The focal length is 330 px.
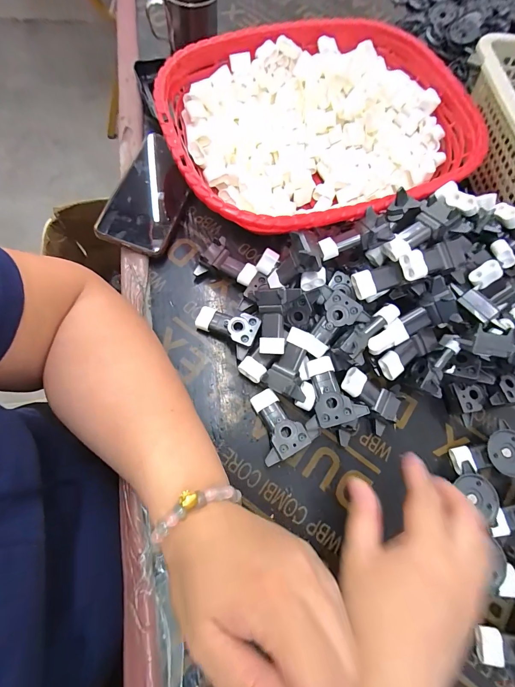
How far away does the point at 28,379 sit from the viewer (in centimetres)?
27.6

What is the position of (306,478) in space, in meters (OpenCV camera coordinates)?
(0.048, 0.131, 0.318)

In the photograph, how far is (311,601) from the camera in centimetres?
15.6

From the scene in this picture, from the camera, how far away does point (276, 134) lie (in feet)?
1.310

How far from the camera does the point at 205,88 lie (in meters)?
0.377

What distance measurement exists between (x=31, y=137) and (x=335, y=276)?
1.428 meters

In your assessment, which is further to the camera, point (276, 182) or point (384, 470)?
point (276, 182)

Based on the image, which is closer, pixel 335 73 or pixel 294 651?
pixel 294 651

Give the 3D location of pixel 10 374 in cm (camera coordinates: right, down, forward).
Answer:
(-19.0, 2.4, 25.2)

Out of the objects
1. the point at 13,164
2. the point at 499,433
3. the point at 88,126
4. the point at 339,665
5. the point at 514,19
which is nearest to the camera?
the point at 339,665

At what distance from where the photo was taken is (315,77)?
0.408 metres

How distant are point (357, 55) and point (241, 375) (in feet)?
1.387

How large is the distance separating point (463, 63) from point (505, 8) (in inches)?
5.27

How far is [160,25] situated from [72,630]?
757 millimetres

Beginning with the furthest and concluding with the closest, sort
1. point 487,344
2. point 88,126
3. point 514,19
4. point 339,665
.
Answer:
point 88,126 > point 514,19 > point 487,344 > point 339,665

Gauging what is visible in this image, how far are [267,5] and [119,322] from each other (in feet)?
2.052

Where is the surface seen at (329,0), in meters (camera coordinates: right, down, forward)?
(0.126, -0.601, 0.574)

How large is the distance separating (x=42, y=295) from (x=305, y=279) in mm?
228

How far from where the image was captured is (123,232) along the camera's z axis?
35.9 centimetres

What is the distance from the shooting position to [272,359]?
1.089 ft

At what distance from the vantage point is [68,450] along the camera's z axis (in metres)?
0.297

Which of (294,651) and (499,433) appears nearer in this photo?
(294,651)

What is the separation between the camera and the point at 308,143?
16.25 inches
